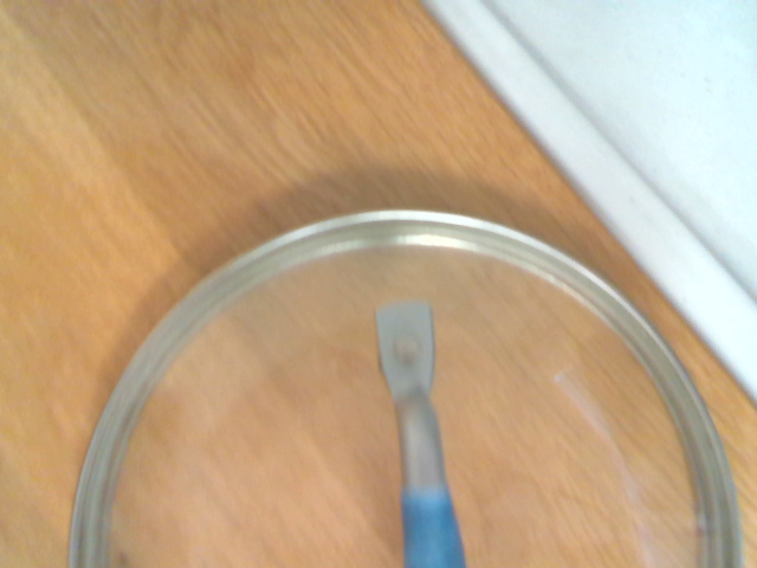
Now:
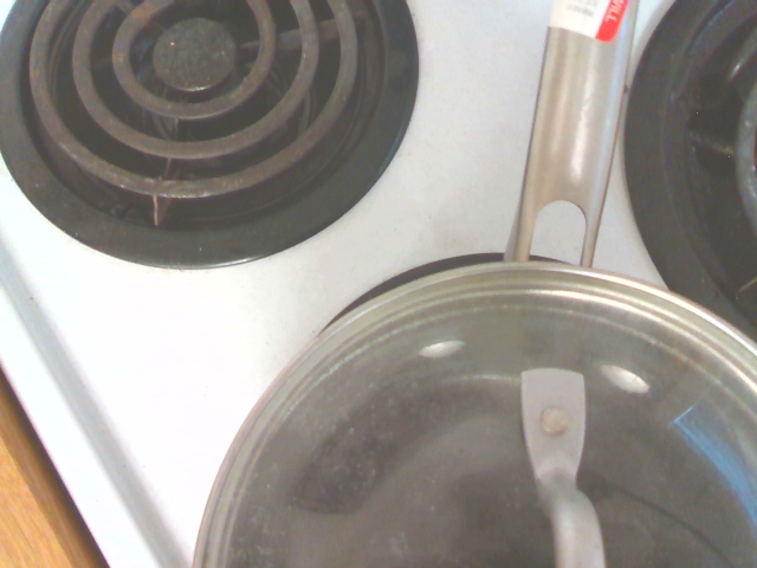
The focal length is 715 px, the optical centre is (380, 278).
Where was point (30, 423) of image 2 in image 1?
[517, 134]
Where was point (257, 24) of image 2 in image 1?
out of view
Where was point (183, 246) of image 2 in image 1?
out of view
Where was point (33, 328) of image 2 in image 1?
[500, 25]
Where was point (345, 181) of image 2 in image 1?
out of view
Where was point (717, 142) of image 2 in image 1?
out of view
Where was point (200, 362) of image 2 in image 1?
[702, 60]
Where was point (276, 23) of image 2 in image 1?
out of view
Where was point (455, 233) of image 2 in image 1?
out of view
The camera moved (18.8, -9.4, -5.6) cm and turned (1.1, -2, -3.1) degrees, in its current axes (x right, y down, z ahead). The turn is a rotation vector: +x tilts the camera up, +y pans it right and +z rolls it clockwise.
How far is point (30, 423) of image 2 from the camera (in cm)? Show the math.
Same point in image 1: (517, 134)
Lens distortion: small
Corrected for the turn = (517, 134) rotated by (-1.1, 2, 3.1) degrees = (550, 156)
Parallax in x = 550 - 30 = 520 px
Pixels from centre = 550 - 380 = 170 px
Depth = (focal length * move right - pixels from centre * move ahead) / parallax = (715 * 18.8 - 170 * (-5.6)) / 520 = (13442 - (-952)) / 520 = 14394 / 520 = 27.7 cm
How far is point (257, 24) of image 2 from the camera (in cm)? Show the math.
Same point in image 1: out of view, so can't triangulate
Estimated depth ≈ 32.2 cm
